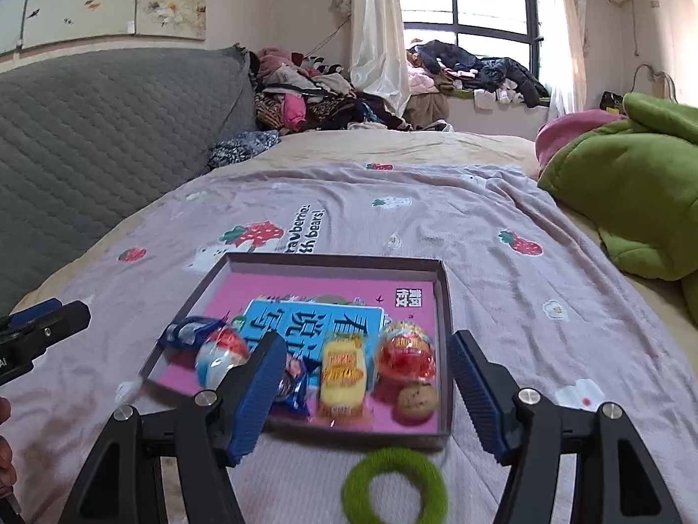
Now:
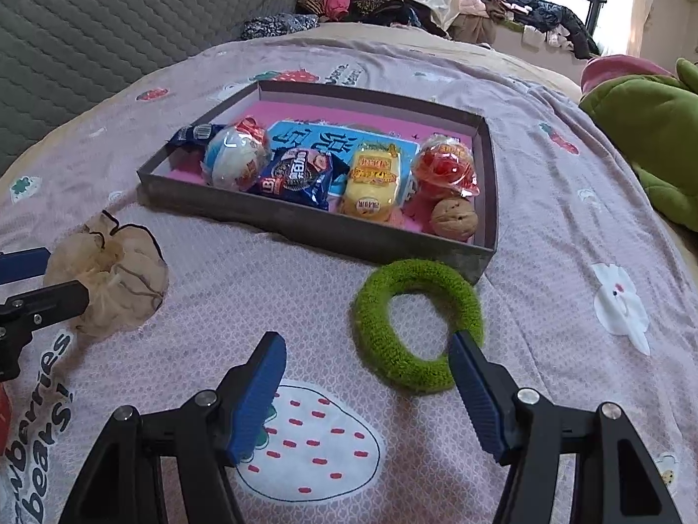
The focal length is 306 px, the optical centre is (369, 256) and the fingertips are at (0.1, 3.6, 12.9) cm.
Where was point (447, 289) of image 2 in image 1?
[415, 472]
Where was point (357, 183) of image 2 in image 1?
[329, 388]
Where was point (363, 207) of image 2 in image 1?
[337, 412]
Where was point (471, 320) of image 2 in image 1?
[437, 497]
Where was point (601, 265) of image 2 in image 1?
[566, 388]
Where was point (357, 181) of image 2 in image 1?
[328, 385]
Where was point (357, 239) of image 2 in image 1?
[337, 436]
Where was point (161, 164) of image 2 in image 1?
[158, 362]
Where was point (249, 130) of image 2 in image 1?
[229, 345]
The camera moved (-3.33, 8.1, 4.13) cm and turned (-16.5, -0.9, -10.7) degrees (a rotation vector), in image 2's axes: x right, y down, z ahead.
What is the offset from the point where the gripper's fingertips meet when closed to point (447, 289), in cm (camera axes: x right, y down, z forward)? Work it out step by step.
In image 1: (415, 472)
Lens distortion: too large to triangulate
Estimated depth ≈ 17.3 cm
Right of the camera = (x − centre x) × depth ÷ focal length = (447 − 369) × 17.3 ÷ 306 = 4.4 cm
Down from the camera = (y − centre y) × depth ÷ focal length = (289 − 256) × 17.3 ÷ 306 = 1.9 cm
Offset = (right, down, depth) − fingertips = (4.4, 1.9, 17.3) − (0.1, 3.6, 12.9) = (4.3, -1.7, 4.4) cm
Between the fingers? no
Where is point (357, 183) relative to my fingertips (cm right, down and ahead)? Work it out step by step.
In image 1: (329, 388)
Lens distortion: too large to triangulate
Estimated depth ≈ 21.2 cm
Right of the camera = (x − centre x) × depth ÷ focal length = (357 − 369) × 21.2 ÷ 306 = -0.8 cm
Down from the camera = (y − centre y) × depth ÷ focal length = (183 − 256) × 21.2 ÷ 306 = -5.1 cm
Offset = (right, down, depth) − fingertips = (-0.8, -5.1, 21.2) − (0.1, 3.6, 12.9) = (-0.9, -8.7, 8.3) cm
Between the fingers? no
